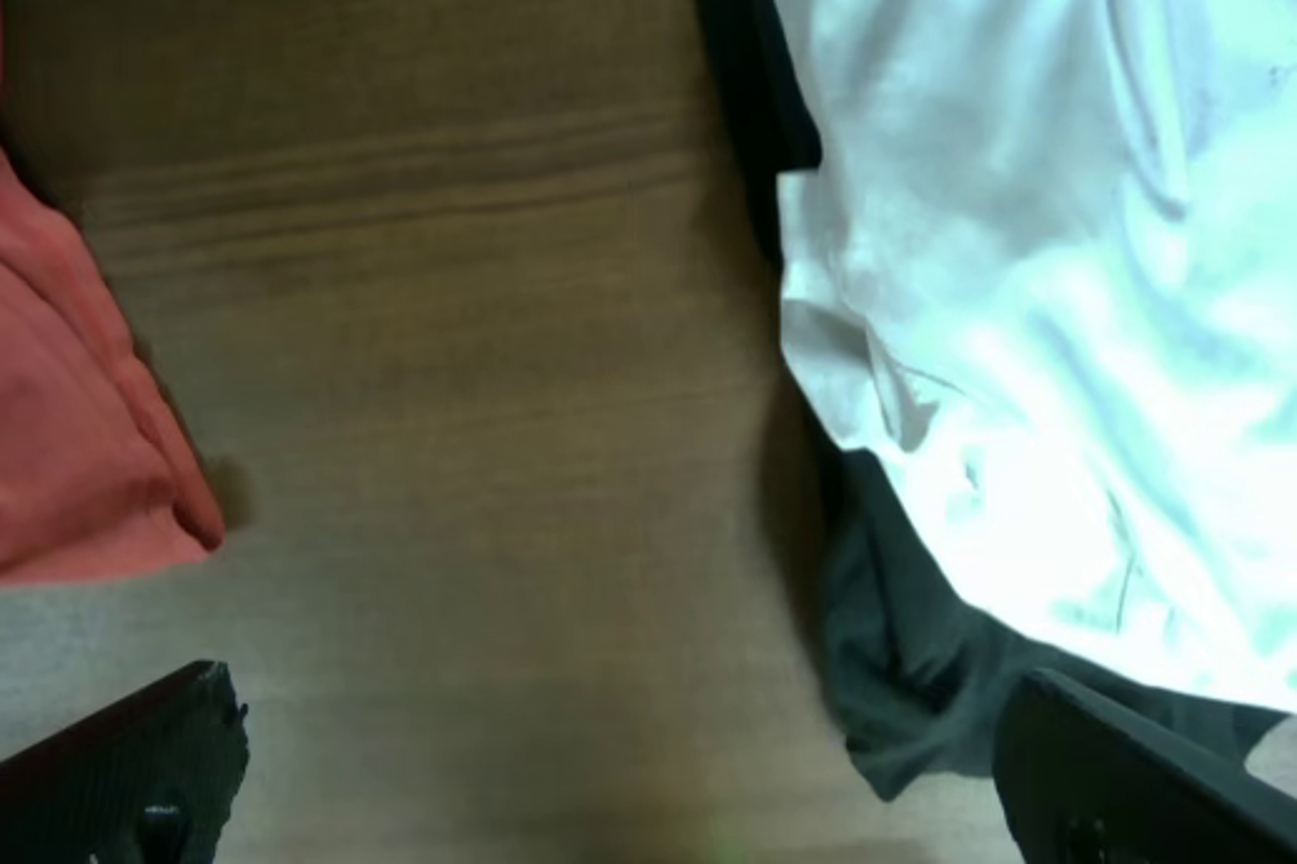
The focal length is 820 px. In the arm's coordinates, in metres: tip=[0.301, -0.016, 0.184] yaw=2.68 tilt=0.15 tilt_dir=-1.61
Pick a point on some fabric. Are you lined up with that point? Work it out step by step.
Fabric: pixel (11, 467)
Spot straight below the gripper: (657, 351)
Error right in the picture ≈ -0.251 m
Error up in the picture ≈ -0.051 m
Picture right, in the arm's axes = (cos(yaw), sin(yaw)) = (cos(2.68), sin(2.68)) = (-0.895, 0.445)
Picture up, in the arm's axes = (-sin(yaw), cos(yaw)) = (-0.445, -0.895)
Move = error right × picture right + error up × picture up = -0.251 × (-0.895, 0.445) + (-0.051) × (-0.445, -0.895) = (0.247, -0.066) m
New position = tip + move = (0.301, -0.016) + (0.247, -0.066) = (0.548, -0.082) m
Distance to move = √(0.247² + (-0.066)²) = 0.256 m
Lined up (within 0.02 m)? 0.256 ≥ 0.02, so no
